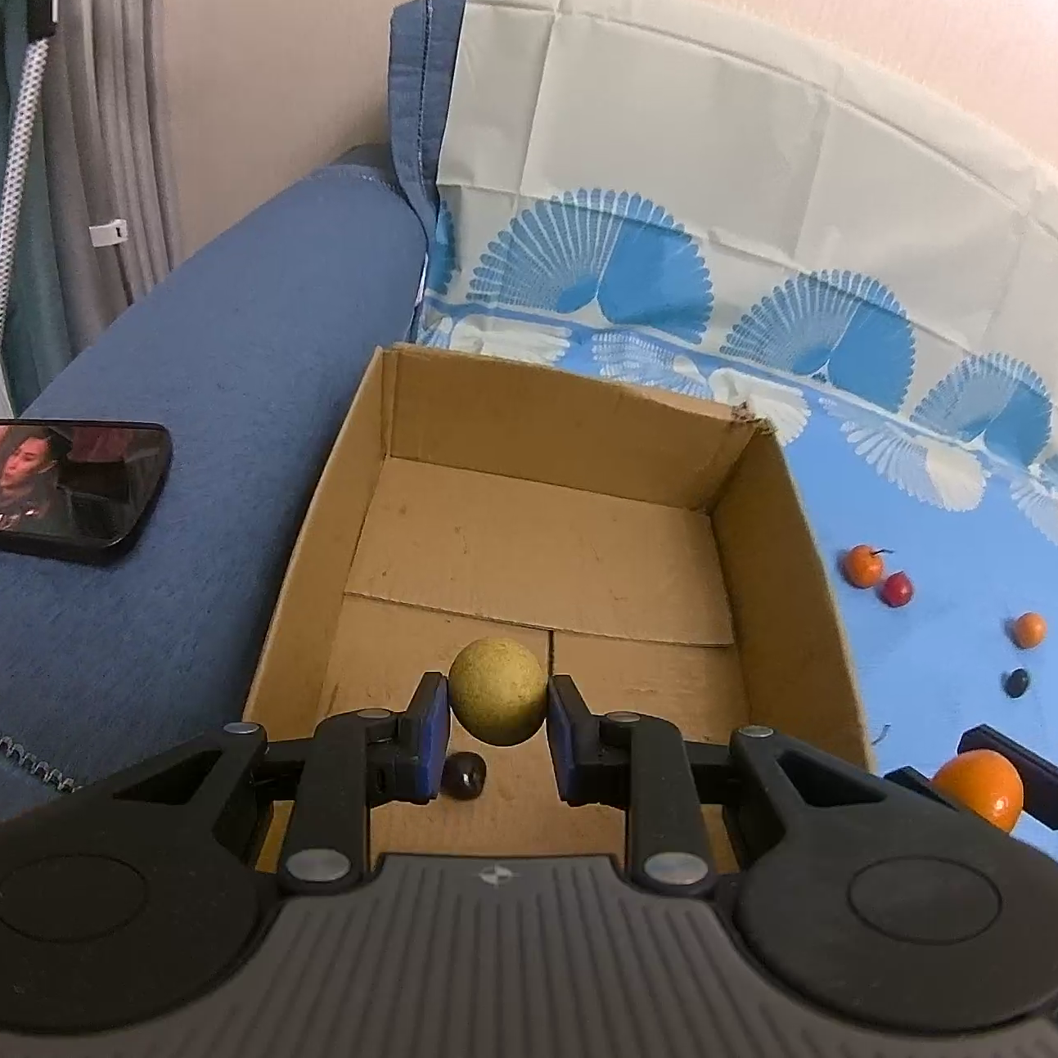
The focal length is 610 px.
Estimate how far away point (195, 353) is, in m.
0.317
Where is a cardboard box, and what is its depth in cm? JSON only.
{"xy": [629, 531], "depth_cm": 44.9}
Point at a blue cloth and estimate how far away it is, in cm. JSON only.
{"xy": [24, 672], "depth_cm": 18.0}
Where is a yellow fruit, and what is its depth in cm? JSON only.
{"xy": [497, 679], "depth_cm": 13.0}
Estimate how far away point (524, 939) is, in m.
0.051
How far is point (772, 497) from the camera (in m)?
0.380
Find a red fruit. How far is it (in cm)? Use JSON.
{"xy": [897, 590], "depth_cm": 46.2}
